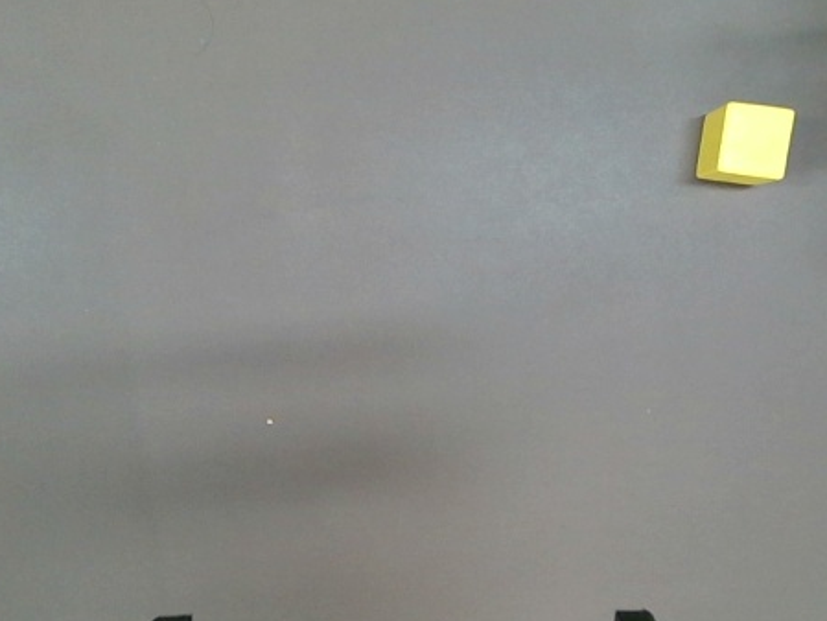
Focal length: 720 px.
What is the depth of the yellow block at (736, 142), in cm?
50.2
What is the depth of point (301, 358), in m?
0.580
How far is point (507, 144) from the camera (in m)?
0.553
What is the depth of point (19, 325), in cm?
57.7
